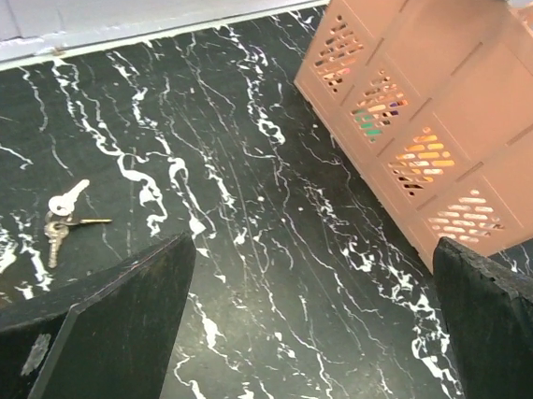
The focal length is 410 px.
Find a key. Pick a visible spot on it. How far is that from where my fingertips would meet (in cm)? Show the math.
Where the fingertips would meet: pixel (309, 239), depth ≈ 14.9 cm
Key: pixel (57, 230), depth ≈ 38.3 cm
Forward = object depth - fingertip depth = 38.3 - 14.9 = 23.4 cm
Right of the fingertips ≈ -24.5 cm
Down from the fingertips ≈ 1.9 cm
Distance = √(forward² + right² + down²) = √(23.4² + (-24.5)² + 1.9²) = 33.9 cm
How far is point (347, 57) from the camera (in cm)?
45.4
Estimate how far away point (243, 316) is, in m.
0.410
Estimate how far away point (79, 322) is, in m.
0.078
